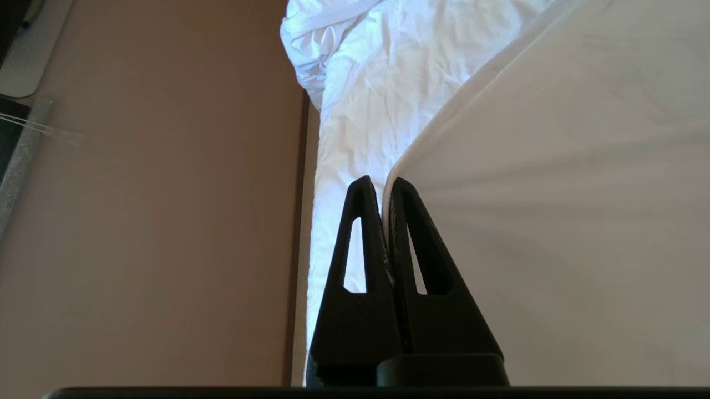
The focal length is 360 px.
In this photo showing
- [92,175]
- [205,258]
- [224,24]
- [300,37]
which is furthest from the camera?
[224,24]

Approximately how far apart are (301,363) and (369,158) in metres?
1.21

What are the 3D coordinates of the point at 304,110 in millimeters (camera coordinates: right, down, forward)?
(-294, -528, 2067)

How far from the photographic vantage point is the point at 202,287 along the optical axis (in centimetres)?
138.8

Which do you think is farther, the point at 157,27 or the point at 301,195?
the point at 301,195

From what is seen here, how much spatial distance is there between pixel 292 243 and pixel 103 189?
0.82m

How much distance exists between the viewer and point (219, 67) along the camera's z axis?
1693mm

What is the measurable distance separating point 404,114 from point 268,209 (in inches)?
45.00

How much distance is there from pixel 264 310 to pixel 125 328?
545 millimetres

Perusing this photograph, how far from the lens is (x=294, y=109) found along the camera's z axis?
6.585 feet

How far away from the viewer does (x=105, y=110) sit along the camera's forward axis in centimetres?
127.8

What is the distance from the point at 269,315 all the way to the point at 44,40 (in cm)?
130.4

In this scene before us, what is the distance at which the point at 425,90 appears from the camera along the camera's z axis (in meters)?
0.70

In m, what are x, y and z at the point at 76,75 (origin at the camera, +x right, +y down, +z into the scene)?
(-0.977, -0.445, 1.239)

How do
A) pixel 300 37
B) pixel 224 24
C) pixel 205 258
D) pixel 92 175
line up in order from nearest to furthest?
pixel 300 37
pixel 92 175
pixel 205 258
pixel 224 24

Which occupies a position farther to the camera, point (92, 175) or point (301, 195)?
point (301, 195)

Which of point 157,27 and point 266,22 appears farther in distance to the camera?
point 266,22

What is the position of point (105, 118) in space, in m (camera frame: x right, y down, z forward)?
(-0.899, -0.298, 1.272)

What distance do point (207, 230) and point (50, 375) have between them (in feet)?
2.12

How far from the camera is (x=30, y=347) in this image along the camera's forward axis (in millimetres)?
991

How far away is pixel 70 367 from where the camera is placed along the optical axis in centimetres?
104.2

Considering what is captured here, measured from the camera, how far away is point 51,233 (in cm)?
108.5

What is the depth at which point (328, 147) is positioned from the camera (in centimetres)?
85.7
